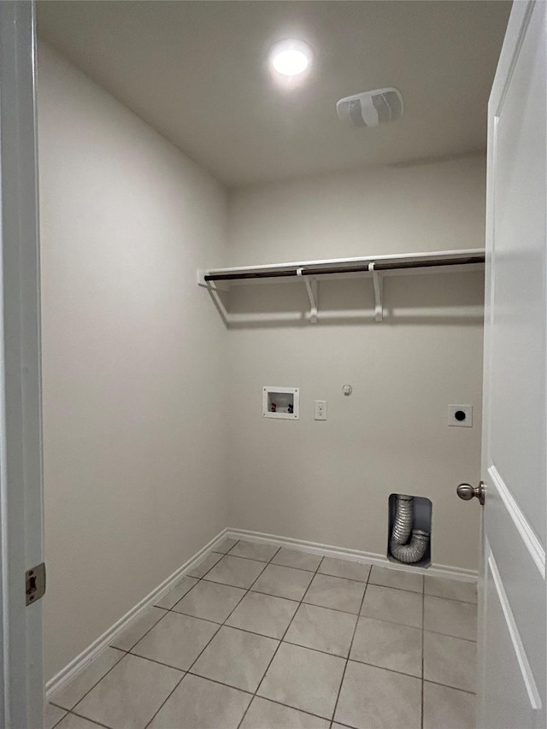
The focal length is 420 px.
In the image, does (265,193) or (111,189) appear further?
(265,193)

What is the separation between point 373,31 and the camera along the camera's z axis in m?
1.48

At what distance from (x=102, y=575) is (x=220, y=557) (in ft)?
3.24

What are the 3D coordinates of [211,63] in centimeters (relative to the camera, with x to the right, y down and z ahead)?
(-25, -119, 165)

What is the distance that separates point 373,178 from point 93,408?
2.10 metres

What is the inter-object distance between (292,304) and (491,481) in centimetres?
192

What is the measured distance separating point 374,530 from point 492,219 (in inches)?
82.7

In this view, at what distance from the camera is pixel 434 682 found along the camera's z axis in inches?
66.1

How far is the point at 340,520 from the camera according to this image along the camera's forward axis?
273 centimetres

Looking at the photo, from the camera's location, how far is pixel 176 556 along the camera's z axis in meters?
2.43

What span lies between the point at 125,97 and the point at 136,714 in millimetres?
2528

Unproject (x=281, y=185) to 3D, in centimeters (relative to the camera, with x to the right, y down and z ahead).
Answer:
(5, -120, 280)

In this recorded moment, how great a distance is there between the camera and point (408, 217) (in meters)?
2.53

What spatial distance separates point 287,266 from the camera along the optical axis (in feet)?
8.34

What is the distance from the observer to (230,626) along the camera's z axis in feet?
6.64

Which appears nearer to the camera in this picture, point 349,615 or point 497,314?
point 497,314

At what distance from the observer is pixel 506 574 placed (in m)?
0.87

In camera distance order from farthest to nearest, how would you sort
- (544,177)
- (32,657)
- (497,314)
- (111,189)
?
(111,189) → (497,314) → (32,657) → (544,177)

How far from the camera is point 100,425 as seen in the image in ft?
6.13

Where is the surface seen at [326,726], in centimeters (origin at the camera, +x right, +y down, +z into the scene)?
(19, 128, 148)

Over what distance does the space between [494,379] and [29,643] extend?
44.5 inches

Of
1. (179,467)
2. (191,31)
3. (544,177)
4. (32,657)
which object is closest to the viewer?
(544,177)
